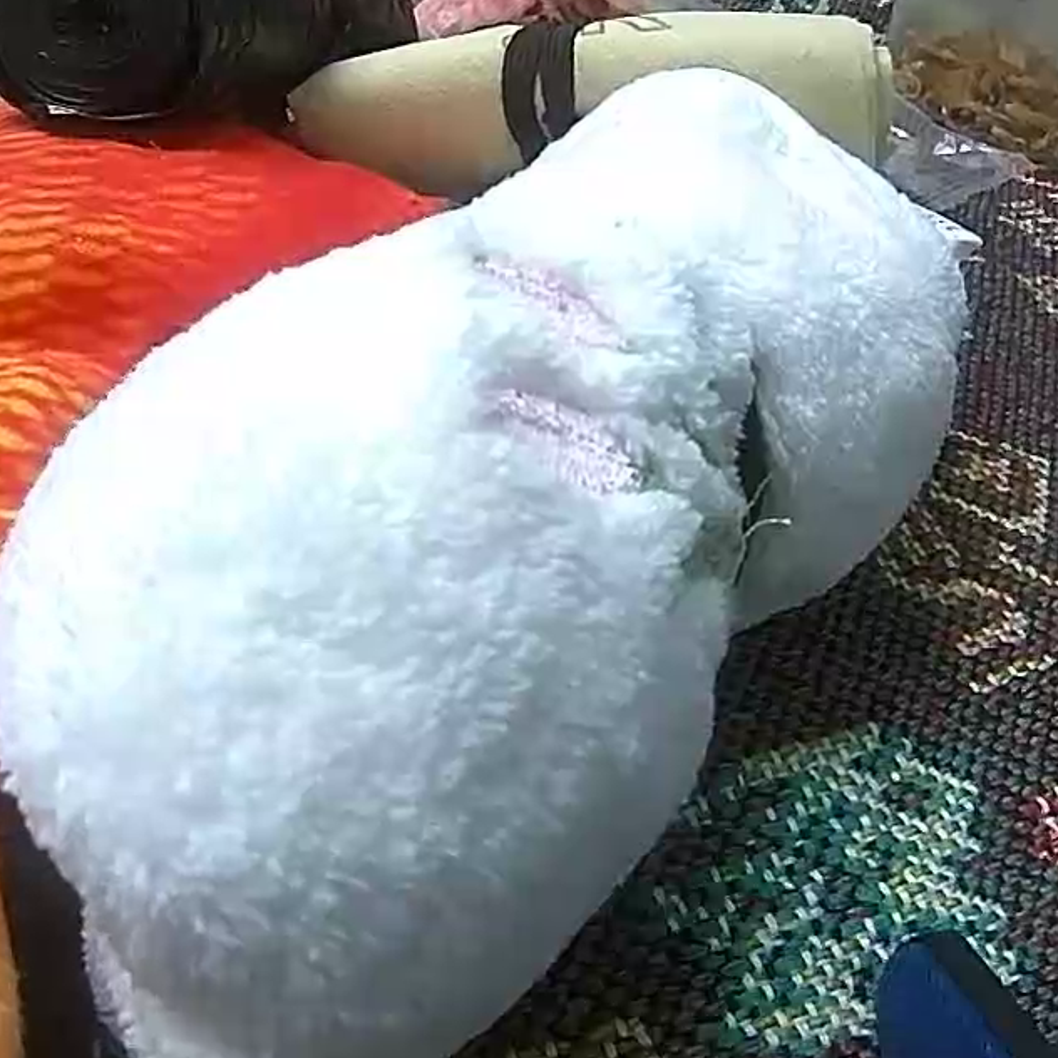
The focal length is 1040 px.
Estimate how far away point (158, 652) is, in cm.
6.5
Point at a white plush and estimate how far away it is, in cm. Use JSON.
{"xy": [362, 618], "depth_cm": 6.8}
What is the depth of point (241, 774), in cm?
6.3
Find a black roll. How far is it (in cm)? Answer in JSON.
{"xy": [121, 14], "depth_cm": 13.4}
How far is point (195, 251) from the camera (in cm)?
12.8
